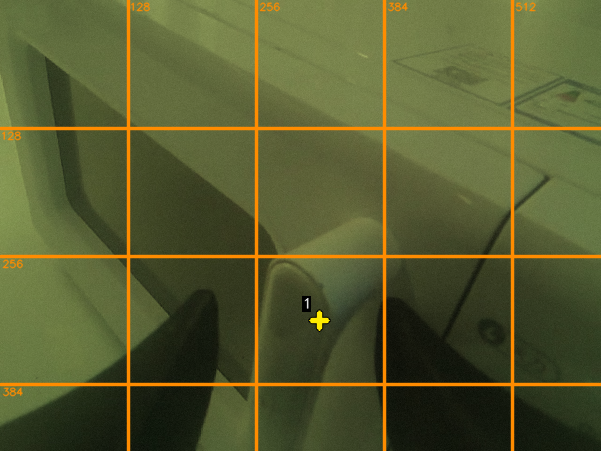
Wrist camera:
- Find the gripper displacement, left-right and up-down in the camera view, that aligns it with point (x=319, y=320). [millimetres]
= 5 right / 14 up
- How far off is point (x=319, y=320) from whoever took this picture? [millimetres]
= 99
